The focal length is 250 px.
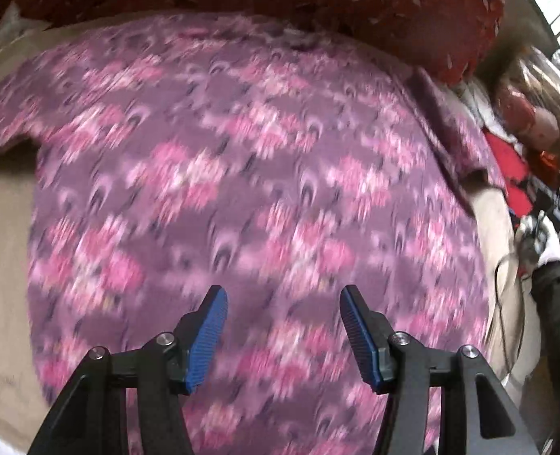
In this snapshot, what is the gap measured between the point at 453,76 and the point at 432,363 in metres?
0.625

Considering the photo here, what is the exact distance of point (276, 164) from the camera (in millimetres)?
189

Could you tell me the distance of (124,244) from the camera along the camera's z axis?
134 millimetres

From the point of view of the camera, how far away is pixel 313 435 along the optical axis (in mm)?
123

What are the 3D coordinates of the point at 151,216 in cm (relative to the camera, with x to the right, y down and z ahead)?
(-8.3, -0.7, 14.6)

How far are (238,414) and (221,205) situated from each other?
0.450 ft

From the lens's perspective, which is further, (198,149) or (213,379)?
(198,149)

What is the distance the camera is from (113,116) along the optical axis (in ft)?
0.513

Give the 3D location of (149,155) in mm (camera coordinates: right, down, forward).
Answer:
(-95, -52, 158)

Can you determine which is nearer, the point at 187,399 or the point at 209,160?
the point at 187,399

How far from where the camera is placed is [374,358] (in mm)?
69

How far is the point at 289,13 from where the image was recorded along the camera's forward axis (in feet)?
1.014

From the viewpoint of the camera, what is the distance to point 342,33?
34.4cm

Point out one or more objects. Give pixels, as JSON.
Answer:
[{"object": "beige sheet", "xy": [1, 252]}]

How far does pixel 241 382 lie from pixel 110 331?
0.085 m

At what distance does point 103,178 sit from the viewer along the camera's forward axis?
140 mm

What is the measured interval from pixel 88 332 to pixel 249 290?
11.0 centimetres

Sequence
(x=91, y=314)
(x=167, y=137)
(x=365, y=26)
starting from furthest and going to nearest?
1. (x=365, y=26)
2. (x=167, y=137)
3. (x=91, y=314)
